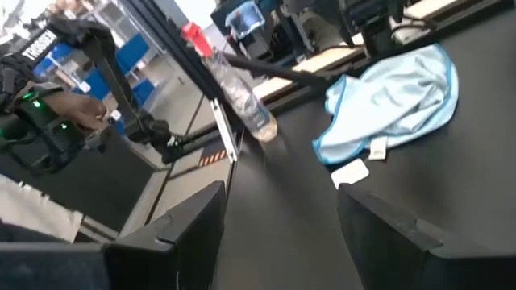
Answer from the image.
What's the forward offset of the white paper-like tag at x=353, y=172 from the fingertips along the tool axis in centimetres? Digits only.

25.6

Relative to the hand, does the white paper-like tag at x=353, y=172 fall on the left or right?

right

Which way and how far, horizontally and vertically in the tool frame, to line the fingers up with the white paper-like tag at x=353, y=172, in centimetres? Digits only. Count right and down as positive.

[13.2, 11.8]

